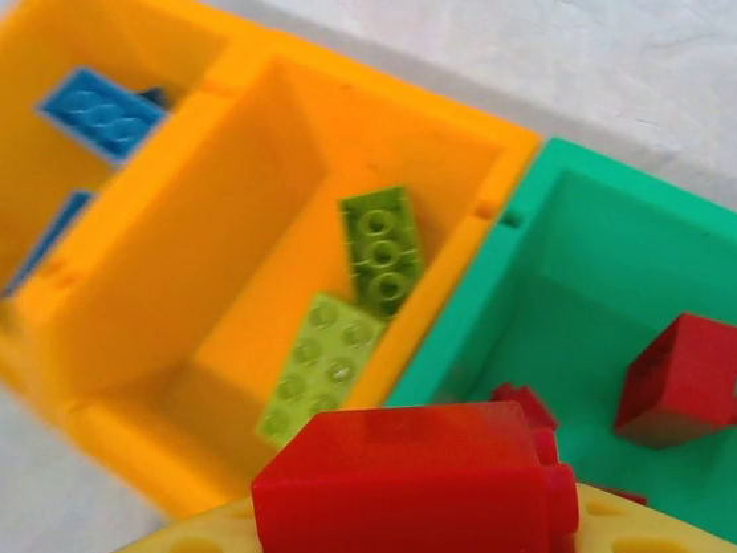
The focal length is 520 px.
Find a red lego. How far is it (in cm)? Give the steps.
Pixel: (412, 511)
Edge pixels: (257, 526), (577, 517)
Apparent span = sqrt((577 - 257)**2 + (526 - 517)**2) = 320 px
Real span ~ 3.8 cm
Depth = focal length * real span / apparent span = 520 * 3.8 / 320 = 6.2 cm
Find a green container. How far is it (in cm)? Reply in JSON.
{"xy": [597, 226], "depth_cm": 18.4}
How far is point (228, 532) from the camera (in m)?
0.072
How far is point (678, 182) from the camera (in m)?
0.248
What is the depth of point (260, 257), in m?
0.253
